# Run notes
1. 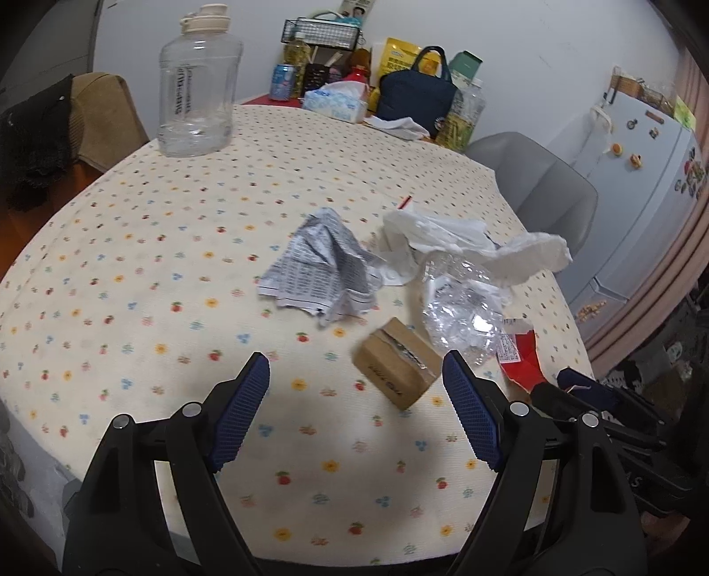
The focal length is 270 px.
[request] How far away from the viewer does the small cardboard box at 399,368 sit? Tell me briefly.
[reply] 142 millimeters, roughly.
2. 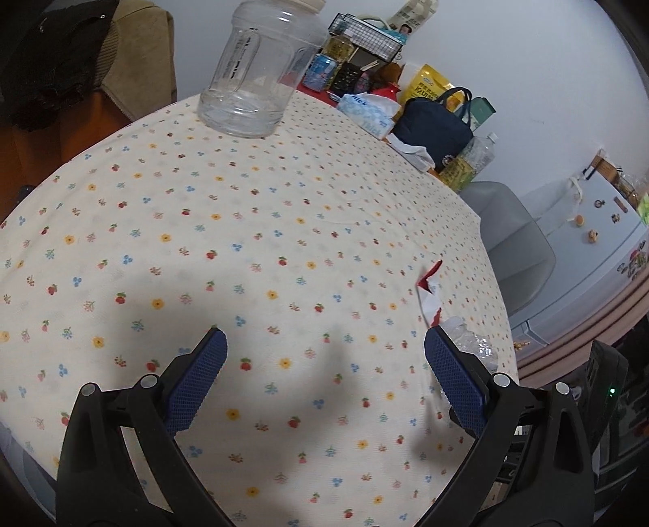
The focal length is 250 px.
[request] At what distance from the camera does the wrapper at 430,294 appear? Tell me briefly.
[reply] Roughly 259 millimeters from the viewpoint.
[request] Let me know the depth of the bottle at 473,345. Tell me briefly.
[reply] Estimated at 193 millimeters.
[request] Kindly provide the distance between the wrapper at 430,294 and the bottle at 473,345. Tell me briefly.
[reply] About 80 millimeters, straight-line.
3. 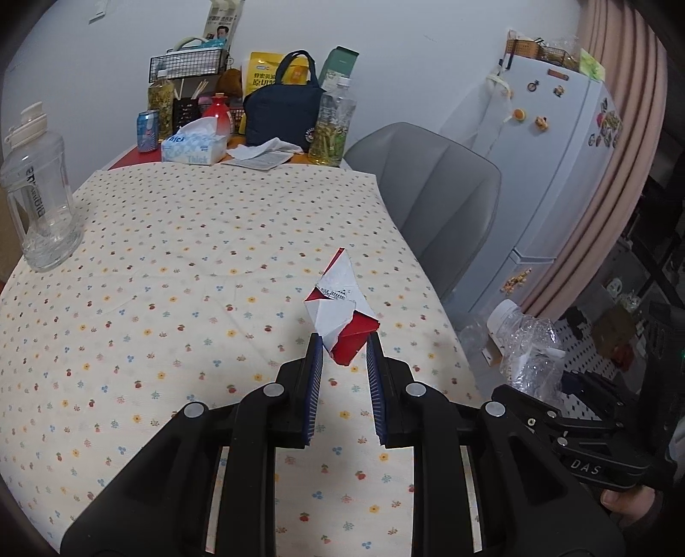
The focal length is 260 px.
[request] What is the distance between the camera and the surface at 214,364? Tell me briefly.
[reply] Around 201 millimeters.
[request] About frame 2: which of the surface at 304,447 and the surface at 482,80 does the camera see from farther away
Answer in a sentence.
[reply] The surface at 482,80 is the more distant one.
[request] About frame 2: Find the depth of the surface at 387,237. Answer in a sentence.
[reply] The depth is 296 millimeters.
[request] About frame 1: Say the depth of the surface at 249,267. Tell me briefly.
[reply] Roughly 196 millimeters from the viewpoint.
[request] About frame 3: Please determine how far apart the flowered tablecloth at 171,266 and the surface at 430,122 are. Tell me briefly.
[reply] Estimated: 1156 millimeters.
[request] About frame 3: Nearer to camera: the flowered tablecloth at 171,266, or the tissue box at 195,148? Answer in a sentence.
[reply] The nearer one is the flowered tablecloth.
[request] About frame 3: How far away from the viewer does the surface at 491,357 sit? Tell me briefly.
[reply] Estimated at 1204 millimeters.
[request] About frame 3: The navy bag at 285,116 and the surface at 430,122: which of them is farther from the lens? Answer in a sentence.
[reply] The surface at 430,122 is the farther one.
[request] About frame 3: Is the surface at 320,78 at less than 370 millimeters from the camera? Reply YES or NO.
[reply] NO
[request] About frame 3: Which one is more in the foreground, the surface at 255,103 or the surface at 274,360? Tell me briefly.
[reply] The surface at 274,360, it seems.
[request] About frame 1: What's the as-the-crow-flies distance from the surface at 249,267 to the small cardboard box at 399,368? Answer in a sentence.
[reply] The distance is about 131 millimeters.
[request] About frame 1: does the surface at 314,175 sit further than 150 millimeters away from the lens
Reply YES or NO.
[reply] YES
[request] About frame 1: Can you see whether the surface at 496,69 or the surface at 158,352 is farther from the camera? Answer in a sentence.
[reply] That would be the surface at 496,69.
